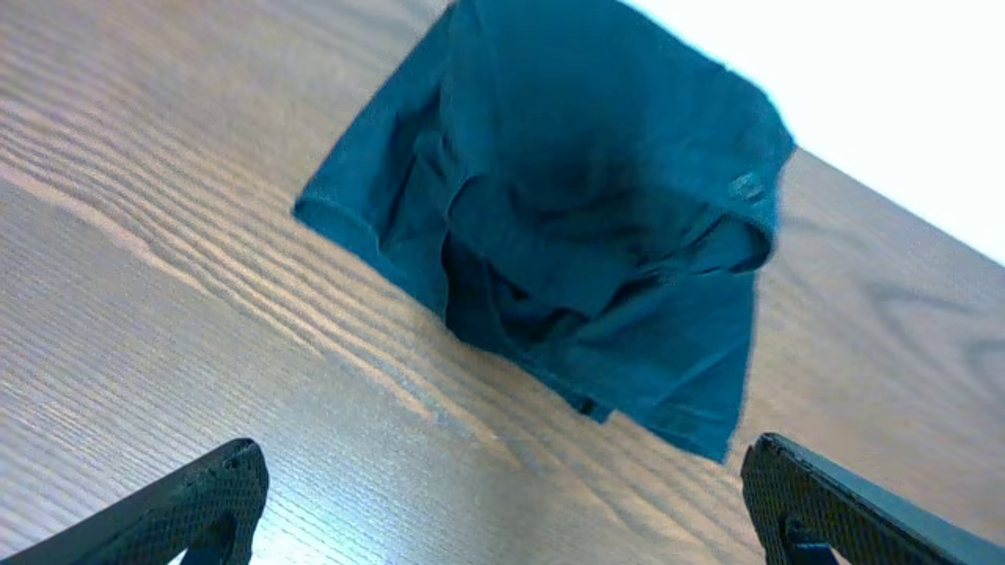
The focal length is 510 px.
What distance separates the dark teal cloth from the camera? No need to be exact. Somewhere near 0.33 m.
